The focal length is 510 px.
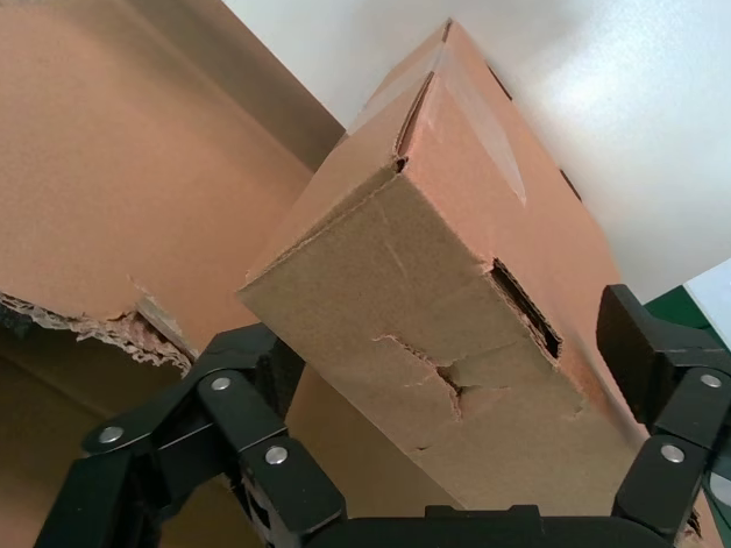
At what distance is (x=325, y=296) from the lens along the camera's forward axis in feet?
0.393

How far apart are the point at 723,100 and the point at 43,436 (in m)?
0.554

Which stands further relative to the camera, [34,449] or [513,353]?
[34,449]

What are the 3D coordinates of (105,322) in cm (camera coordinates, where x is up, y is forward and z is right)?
(-1.9, 20.9, -10.2)

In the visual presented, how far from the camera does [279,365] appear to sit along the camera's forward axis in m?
0.132

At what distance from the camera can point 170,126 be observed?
1.006 feet

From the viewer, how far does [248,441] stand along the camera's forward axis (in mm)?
95

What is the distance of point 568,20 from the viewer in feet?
0.927

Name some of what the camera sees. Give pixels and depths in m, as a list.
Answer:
- box [420, 285]: 0.114 m

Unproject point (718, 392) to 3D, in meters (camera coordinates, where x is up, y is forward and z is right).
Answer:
(-0.025, 0.098, 0.074)

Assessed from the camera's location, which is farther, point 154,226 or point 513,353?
point 154,226

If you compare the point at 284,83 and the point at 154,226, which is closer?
the point at 154,226

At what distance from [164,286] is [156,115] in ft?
0.394

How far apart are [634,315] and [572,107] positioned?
215mm

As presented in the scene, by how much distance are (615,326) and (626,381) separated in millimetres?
17

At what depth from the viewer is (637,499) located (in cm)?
7.4

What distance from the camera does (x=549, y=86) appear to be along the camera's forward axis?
0.302 meters

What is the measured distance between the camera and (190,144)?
31.1cm
